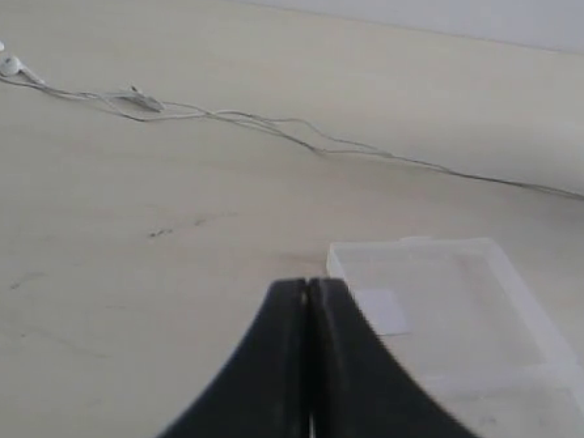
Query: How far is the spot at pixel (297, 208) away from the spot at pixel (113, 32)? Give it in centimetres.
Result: 26.4cm
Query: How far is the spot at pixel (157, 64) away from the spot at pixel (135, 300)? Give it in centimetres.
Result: 25.3cm
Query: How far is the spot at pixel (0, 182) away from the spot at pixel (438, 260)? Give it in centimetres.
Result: 27.0cm
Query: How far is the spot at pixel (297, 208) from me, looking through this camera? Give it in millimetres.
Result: 420mm
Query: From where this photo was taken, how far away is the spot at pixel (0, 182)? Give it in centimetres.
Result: 39.1cm
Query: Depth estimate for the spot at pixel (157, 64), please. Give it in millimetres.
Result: 528mm
